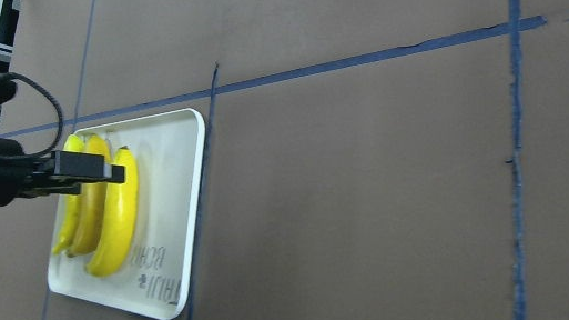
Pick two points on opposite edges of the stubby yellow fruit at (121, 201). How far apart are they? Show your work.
Actual size ≈ 16.8 cm
Edge pixels: (103, 275), (133, 157)
Size in the image = sqrt((133 - 103)^2 + (275 - 157)^2) = 122 px
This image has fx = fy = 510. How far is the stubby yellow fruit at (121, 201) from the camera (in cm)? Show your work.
Distance from the camera = focal length * actual size / size in the image = 510 * 16.8 / 122 = 70.2 cm
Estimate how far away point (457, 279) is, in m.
0.414
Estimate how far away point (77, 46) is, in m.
0.984
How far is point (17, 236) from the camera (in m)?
0.990
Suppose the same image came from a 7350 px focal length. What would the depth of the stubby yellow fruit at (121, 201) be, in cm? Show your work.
Distance from the camera = focal length * actual size / size in the image = 7350 * 16.8 / 122 = 1012.1 cm
